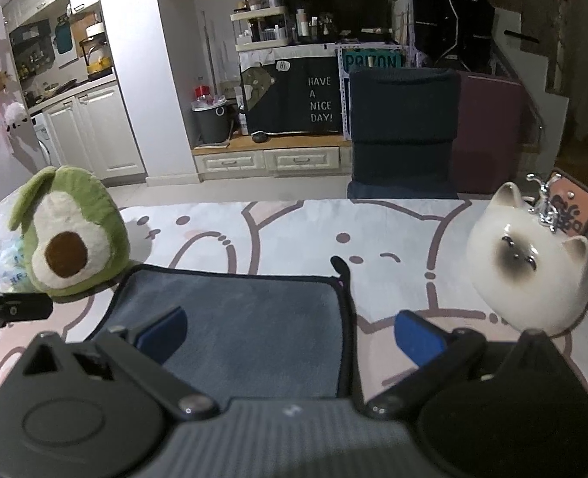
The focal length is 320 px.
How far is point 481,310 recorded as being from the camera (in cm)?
31.1

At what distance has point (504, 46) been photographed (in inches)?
51.45

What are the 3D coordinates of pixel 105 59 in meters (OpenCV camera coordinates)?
(-1.325, -1.261, 1.714)

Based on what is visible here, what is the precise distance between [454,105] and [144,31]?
179.0cm

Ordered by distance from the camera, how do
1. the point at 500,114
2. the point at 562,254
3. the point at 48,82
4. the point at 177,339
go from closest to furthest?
the point at 177,339
the point at 562,254
the point at 500,114
the point at 48,82

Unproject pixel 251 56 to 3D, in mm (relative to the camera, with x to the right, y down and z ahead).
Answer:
(-258, -1113, 1722)

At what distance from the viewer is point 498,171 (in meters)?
1.62

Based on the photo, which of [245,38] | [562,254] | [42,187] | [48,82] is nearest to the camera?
[562,254]

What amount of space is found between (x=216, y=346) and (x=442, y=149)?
1032 mm

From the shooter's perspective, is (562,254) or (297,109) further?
(297,109)

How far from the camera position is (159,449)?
42 mm

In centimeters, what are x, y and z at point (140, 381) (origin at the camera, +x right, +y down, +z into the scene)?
(-3.4, 3.2, 6.1)

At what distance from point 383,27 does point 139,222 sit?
2.03 meters

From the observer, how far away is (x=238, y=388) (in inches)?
10.32

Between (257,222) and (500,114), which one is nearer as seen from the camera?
(257,222)

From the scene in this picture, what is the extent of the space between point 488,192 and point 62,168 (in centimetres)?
209.0

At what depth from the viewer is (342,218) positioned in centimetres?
46.6

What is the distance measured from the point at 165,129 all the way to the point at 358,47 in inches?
52.84

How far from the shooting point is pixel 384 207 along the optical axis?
0.48 metres

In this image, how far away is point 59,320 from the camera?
1.164 feet

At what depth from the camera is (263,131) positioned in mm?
2021

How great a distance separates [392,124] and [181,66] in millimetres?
1539

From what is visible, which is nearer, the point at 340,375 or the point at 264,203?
the point at 340,375
